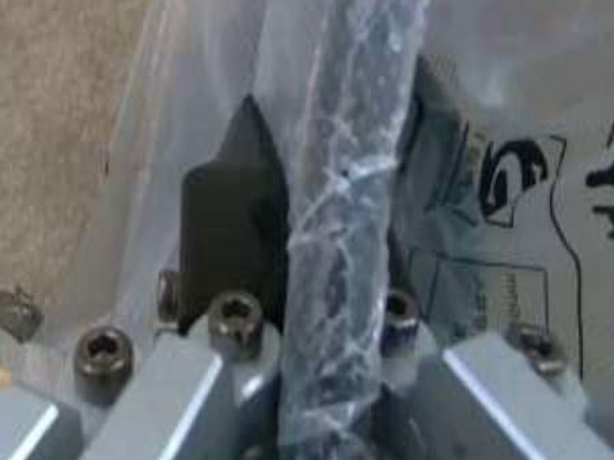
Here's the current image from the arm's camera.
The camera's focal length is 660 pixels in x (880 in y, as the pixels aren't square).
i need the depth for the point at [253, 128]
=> 13.8 cm
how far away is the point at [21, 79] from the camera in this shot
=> 35.1 cm
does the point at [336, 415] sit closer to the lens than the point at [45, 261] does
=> yep
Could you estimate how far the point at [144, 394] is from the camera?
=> 8.6 cm
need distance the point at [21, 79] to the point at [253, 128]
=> 26.3 cm
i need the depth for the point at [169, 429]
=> 8.3 cm
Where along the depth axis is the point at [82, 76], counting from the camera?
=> 36.5 cm
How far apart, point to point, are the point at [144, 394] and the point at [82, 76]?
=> 31.0 cm
